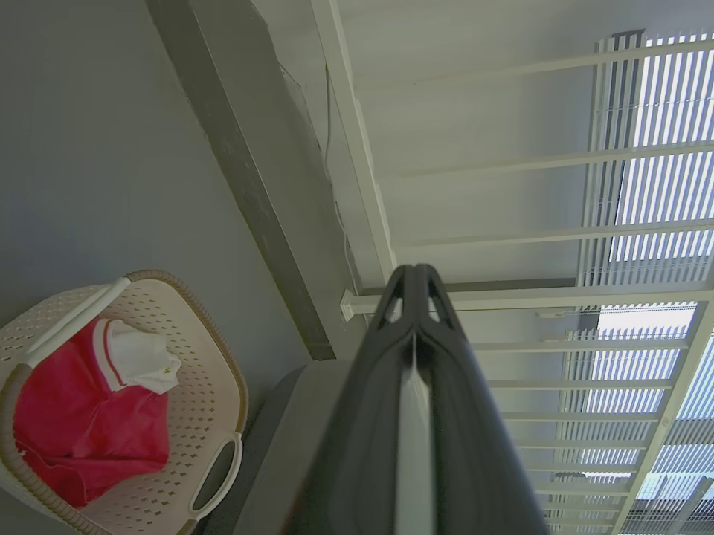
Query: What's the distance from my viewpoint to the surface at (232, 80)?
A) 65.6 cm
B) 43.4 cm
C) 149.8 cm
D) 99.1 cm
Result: A
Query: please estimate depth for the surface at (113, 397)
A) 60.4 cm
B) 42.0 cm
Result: B
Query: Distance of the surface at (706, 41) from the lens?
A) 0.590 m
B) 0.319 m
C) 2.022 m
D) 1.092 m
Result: A
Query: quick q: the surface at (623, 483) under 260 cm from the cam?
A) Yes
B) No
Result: A
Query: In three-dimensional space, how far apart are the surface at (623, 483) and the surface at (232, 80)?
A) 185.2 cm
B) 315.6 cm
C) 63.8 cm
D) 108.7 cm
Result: A
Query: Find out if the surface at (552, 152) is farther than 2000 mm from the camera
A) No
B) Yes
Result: A
